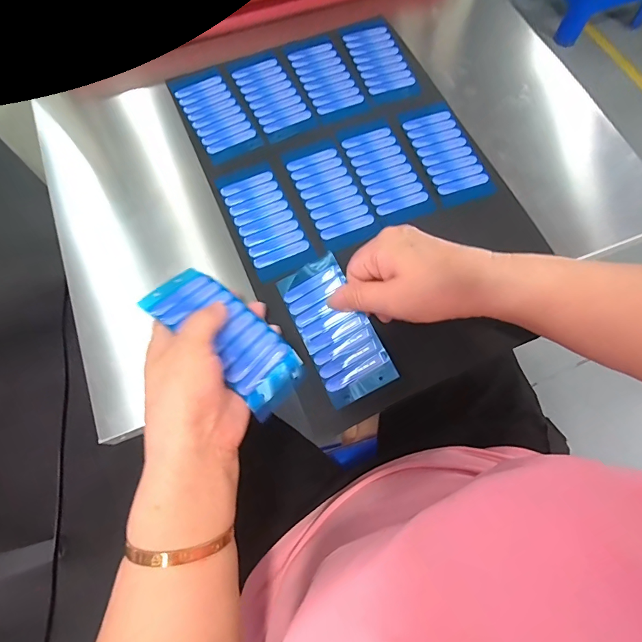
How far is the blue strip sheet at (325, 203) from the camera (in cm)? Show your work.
Opposite edges: (306, 148), (354, 243)
True size ≈ 10.0 cm
Size in the image = √((354 - 306)² + (243 - 148)²) = 106 px
Focal length ≈ 400 px
Depth = focal length · true size / size in the image = 400 · 10.0 / 106 = 37.7 cm
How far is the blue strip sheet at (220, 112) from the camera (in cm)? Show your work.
Opposite edges: (193, 78), (239, 154)
True size ≈ 9.1 cm
Size in the image = √((239 - 193)² + (154 - 78)²) = 89 px
Depth = focal length · true size / size in the image = 400 · 9.1 / 89 = 40.9 cm
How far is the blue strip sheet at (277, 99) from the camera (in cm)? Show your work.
Opposite edges: (252, 62), (293, 133)
True size ≈ 8.6 cm
Size in the image = √((293 - 252)² + (133 - 62)²) = 82 px
Depth = focal length · true size / size in the image = 400 · 8.6 / 82 = 42.0 cm
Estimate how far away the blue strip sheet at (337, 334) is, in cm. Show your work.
Opposite edges: (301, 268), (368, 395)
True size ≈ 11.6 cm
Size in the image = √((368 - 301)² + (395 - 268)²) = 144 px
Depth = focal length · true size / size in the image = 400 · 11.6 / 144 = 32.2 cm
